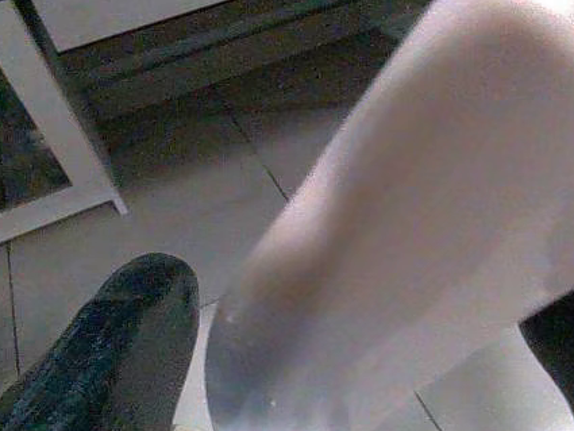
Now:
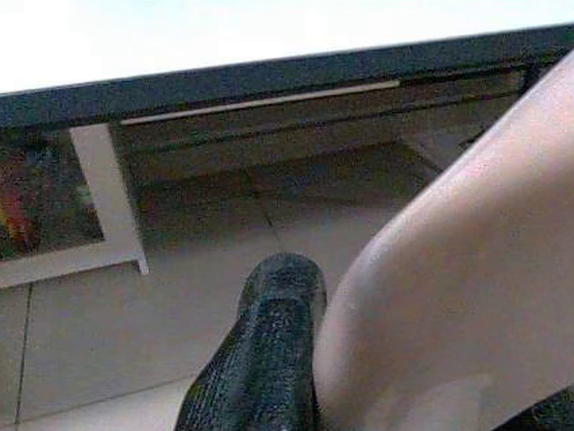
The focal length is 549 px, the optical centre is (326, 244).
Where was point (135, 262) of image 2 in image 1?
[111, 203]
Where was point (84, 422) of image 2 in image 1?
hidden
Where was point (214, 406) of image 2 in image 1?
on the gripper
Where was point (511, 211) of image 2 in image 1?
moved
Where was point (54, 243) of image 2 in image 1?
[19, 197]
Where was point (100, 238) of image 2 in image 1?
[67, 183]
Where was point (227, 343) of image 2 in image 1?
on the gripper
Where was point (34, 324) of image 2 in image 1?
[18, 284]
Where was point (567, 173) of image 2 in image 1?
moved
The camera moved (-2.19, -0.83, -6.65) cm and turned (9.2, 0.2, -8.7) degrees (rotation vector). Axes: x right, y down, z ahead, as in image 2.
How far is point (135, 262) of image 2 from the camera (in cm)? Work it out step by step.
Match in image 1: (111, 203)
Lens distortion: small
Corrected for the turn = (111, 203) rotated by (-9.2, -0.2, 8.7) degrees = (112, 259)
Parallax in x = 112 − 135 = -23 px
Pixels from centre = 112 − 326 = -214 px
Depth = (focal length × move right − pixels from centre × move ahead) ÷ parallax = (549 × (-2.19) − (-214) × (-6.65)) ÷ (-23) = (-1202.31 − 1423.1) ÷ (-23) = -2625.41 ÷ (-23) = 114.1 cm
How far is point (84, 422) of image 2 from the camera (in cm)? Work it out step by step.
Match in image 1: hidden, so can't triangulate
Estimated depth ≈ 86.4 cm
